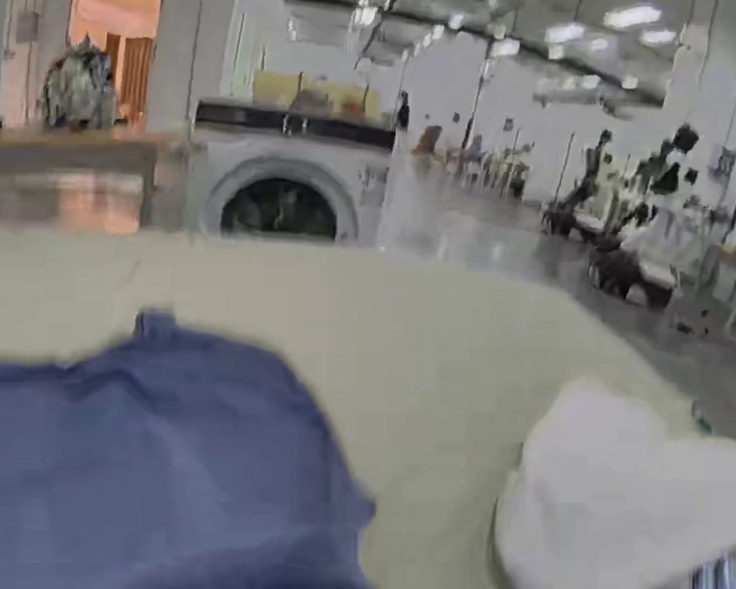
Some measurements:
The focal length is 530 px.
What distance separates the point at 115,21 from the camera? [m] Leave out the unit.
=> 5.631
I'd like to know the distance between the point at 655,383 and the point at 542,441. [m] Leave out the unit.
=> 0.392
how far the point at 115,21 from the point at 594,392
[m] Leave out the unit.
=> 6.942
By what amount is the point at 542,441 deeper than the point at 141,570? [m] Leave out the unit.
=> 0.241
